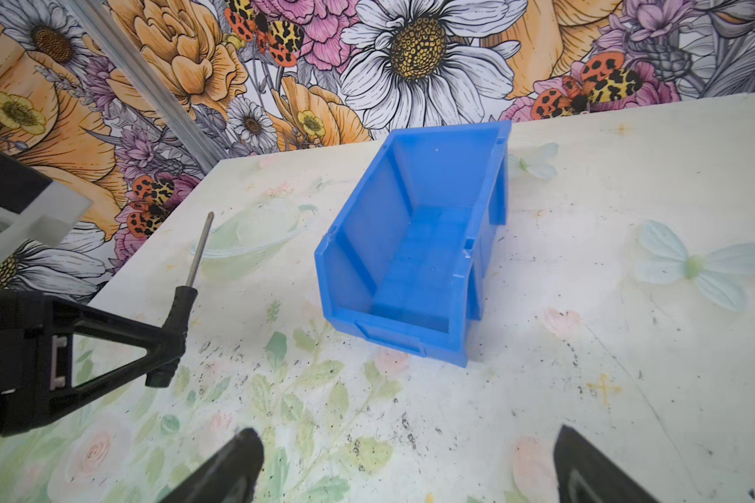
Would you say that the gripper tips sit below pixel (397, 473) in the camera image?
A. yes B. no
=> B.
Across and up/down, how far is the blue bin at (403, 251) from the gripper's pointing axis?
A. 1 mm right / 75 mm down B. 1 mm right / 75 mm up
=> A.
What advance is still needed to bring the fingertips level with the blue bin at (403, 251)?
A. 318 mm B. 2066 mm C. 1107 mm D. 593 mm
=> A.
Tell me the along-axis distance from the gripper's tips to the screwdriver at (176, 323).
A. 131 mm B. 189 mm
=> A.
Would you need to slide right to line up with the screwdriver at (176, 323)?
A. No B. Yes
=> A.
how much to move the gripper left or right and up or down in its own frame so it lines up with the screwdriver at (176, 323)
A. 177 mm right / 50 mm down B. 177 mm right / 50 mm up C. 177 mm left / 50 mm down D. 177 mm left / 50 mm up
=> C.
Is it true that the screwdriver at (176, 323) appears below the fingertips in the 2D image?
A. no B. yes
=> A.
